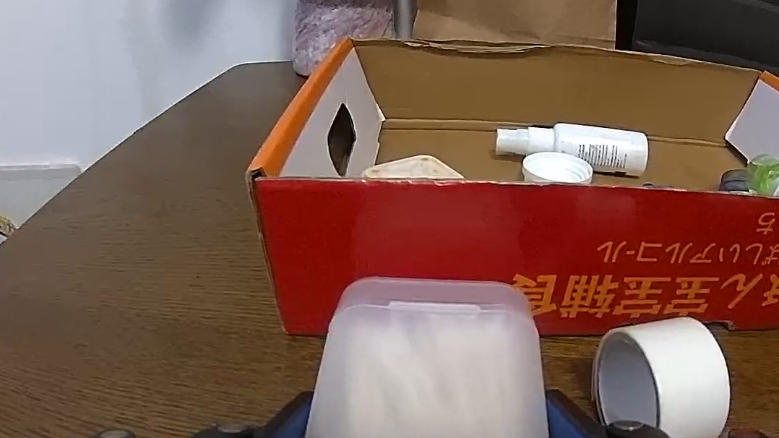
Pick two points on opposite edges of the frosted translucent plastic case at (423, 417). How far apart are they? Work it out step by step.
Real size ≈ 5.7 cm
Endpoints: (310, 418), (546, 416)
Size in pixels = √((546 - 310)² + (418 - 416)²) = 236 px
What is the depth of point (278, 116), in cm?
43.0
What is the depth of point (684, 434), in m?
0.13
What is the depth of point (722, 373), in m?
0.14
